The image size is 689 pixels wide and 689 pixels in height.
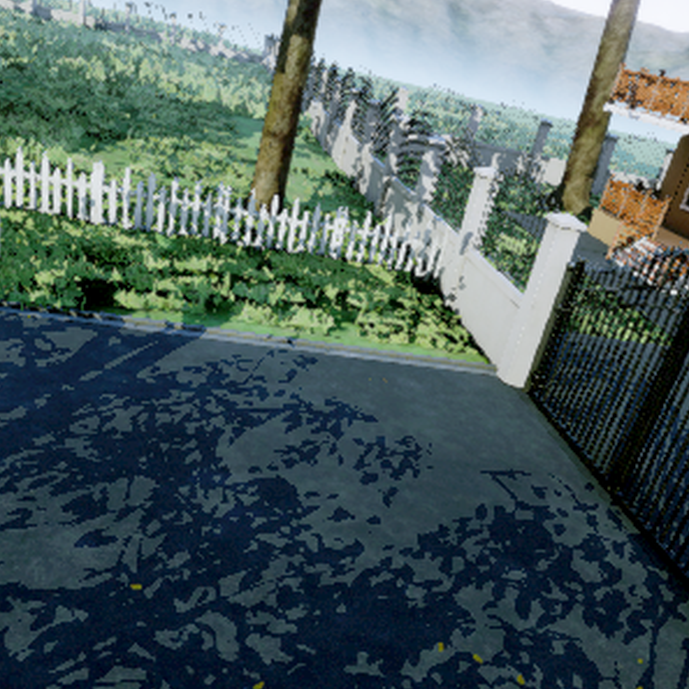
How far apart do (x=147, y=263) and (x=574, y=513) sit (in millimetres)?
8058

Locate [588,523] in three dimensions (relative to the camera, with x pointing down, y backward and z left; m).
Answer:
(2.03, -8.10, -2.73)

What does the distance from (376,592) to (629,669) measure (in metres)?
2.26

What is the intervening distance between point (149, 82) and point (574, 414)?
2684 cm

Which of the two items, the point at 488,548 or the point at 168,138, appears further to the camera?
the point at 168,138

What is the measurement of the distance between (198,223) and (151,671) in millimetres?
11506

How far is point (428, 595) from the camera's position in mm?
6352

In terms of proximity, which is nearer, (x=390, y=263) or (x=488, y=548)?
(x=488, y=548)

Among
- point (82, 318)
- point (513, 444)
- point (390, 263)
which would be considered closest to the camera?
point (513, 444)

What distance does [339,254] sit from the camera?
1512cm

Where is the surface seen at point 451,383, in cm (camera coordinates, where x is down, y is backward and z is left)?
(65, -1109, -158)

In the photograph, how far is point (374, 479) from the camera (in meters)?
8.04

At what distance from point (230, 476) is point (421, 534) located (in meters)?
2.03

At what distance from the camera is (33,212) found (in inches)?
544

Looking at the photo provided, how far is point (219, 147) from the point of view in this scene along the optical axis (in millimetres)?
24132

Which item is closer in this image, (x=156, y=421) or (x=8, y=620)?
(x=8, y=620)

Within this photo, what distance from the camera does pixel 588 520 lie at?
8.15 meters

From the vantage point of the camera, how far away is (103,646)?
507 cm

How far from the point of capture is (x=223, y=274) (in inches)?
517

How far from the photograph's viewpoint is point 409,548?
22.8 ft

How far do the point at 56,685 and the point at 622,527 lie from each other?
618 cm

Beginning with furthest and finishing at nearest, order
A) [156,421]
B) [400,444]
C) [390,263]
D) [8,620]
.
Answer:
[390,263] > [400,444] > [156,421] > [8,620]

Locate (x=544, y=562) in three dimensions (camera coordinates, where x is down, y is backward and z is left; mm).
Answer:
(2213, -7201, -2011)
